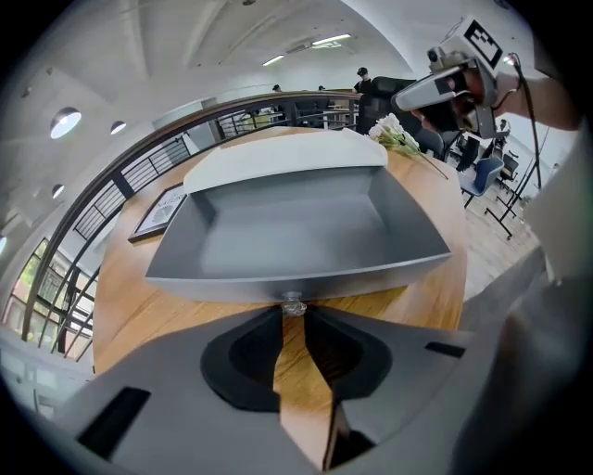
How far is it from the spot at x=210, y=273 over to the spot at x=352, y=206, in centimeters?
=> 18.6
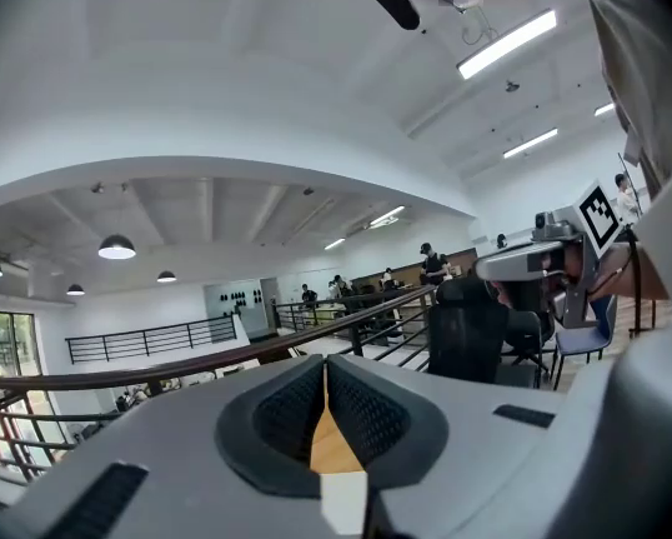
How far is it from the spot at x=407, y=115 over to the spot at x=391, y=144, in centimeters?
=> 90.9
